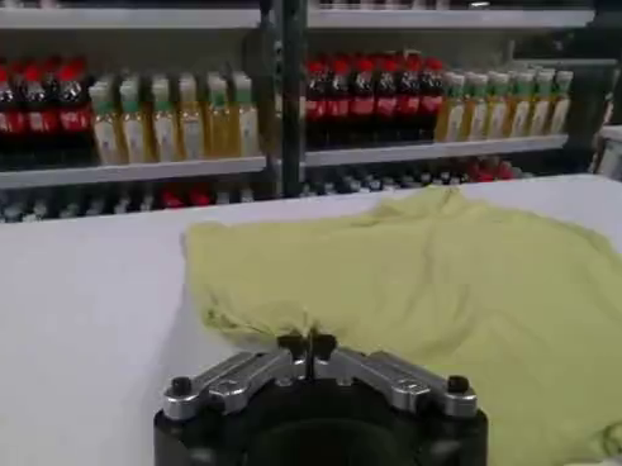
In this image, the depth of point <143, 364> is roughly 13 in.
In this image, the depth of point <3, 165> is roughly 37 in.
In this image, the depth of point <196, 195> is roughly 46 in.
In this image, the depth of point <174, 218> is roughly 23 in.
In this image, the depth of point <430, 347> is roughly 14 in.
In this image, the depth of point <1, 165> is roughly 37 in.
